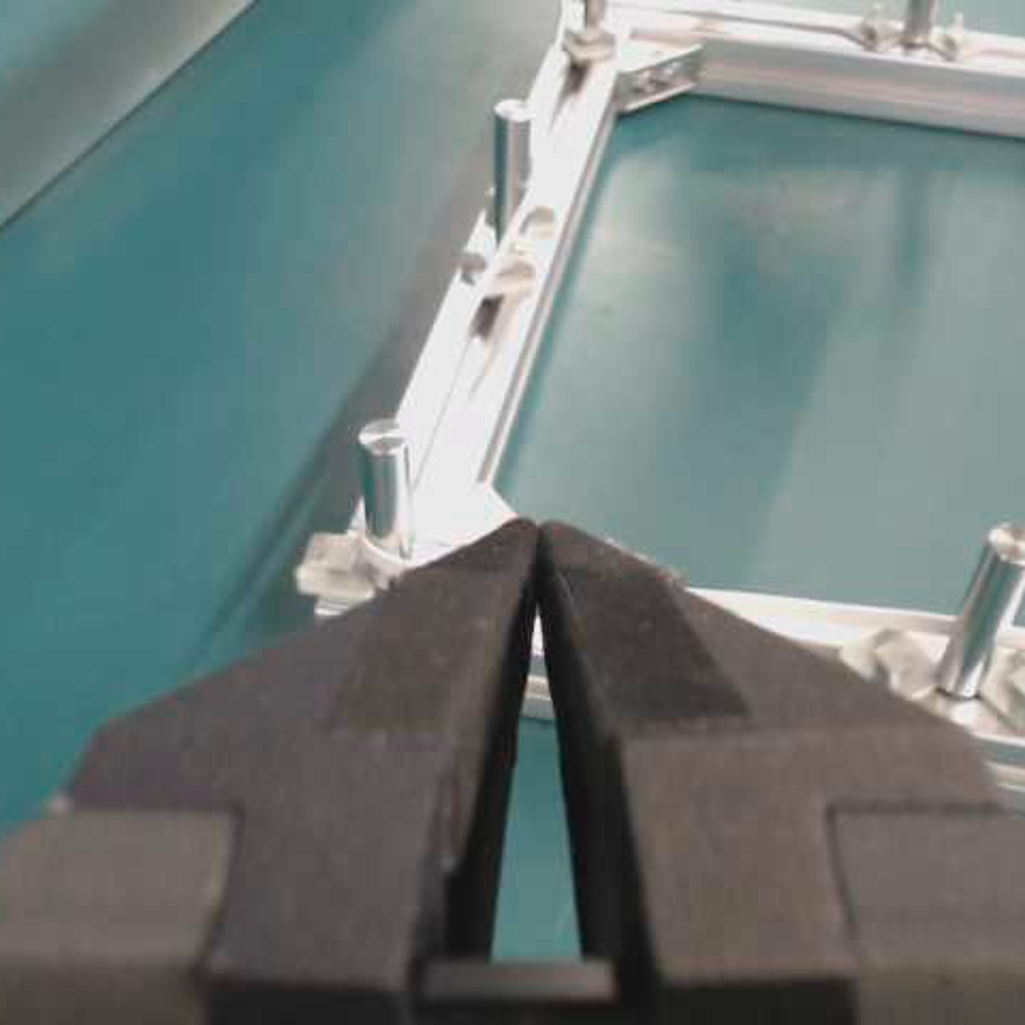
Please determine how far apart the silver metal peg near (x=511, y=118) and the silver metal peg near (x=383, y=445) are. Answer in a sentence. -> A string stretched from the silver metal peg near (x=511, y=118) to the silver metal peg near (x=383, y=445) would measure 148 millimeters.
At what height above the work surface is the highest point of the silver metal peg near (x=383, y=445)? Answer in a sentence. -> Measured up from the work surface, the highest point of the silver metal peg near (x=383, y=445) is at 82 millimeters.
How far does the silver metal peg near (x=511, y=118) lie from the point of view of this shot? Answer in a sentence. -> Measured from the camera, the silver metal peg near (x=511, y=118) is 421 millimeters away.
